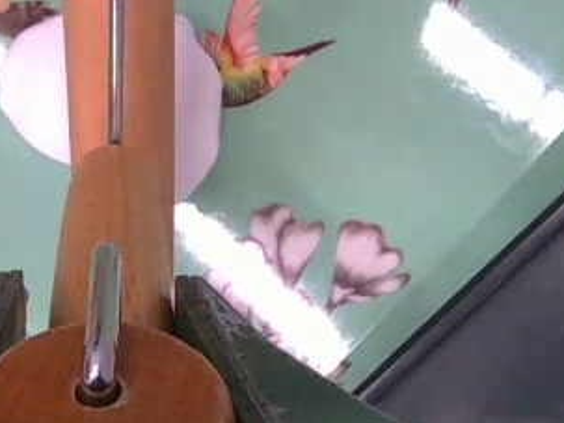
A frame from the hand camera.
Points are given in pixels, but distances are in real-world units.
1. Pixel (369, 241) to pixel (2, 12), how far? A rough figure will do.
6 in
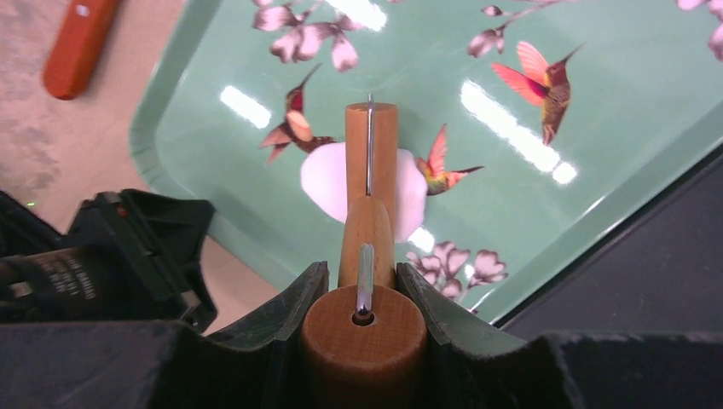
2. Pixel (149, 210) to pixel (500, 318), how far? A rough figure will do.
11 in
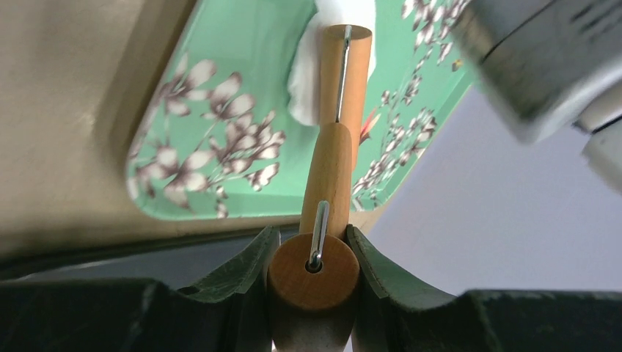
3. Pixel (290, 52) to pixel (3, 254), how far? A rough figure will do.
7 in
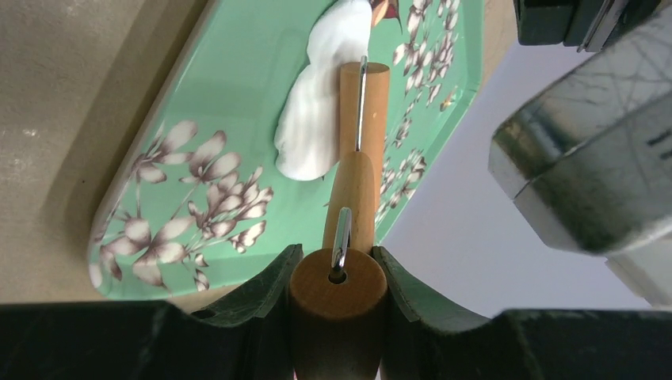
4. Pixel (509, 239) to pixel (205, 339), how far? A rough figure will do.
25 in
